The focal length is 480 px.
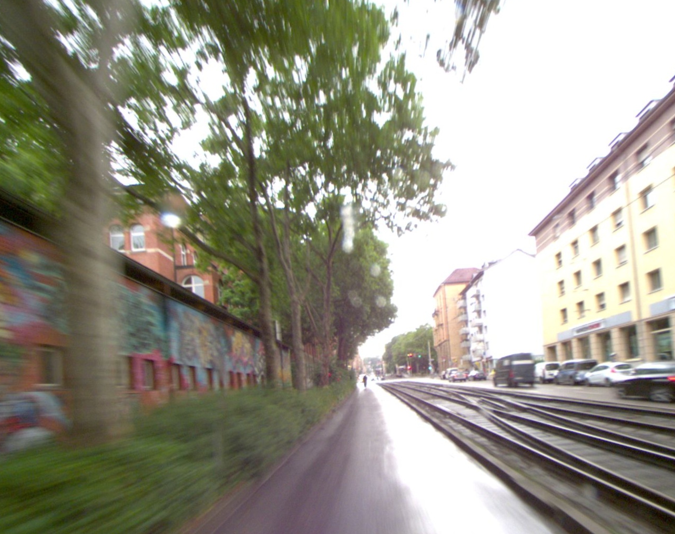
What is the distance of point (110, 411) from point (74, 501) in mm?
1193

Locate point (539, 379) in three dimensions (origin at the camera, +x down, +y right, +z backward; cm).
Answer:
(803, 1472, -3276)

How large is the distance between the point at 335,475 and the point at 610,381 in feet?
83.9

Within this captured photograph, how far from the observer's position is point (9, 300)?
9522mm

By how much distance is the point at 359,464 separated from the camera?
324 inches

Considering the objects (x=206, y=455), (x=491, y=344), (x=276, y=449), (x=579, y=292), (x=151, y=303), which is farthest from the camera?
(x=491, y=344)

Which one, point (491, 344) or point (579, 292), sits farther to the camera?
point (491, 344)

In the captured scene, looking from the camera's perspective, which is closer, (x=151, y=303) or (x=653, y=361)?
(x=151, y=303)

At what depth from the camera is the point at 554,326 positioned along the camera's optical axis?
47.8 meters

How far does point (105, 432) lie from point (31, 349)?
6.14m

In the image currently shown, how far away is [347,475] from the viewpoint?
7575 millimetres

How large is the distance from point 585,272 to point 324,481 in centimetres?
4022

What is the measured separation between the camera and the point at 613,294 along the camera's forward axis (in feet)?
118

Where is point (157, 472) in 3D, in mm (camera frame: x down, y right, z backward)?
(2084, -1828, -4696)

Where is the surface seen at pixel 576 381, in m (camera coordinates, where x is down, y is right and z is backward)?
(7.88, 16.78, -31.35)

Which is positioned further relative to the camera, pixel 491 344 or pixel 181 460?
pixel 491 344

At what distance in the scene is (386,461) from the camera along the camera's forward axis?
8583 millimetres

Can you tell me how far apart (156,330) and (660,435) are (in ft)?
45.7

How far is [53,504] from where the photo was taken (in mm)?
3578

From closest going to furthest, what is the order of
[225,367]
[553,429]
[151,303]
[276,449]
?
1. [276,449]
2. [553,429]
3. [151,303]
4. [225,367]

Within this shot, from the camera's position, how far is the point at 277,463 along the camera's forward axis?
7.67m

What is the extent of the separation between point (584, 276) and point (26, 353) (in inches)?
1651

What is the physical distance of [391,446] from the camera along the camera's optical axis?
10.2m
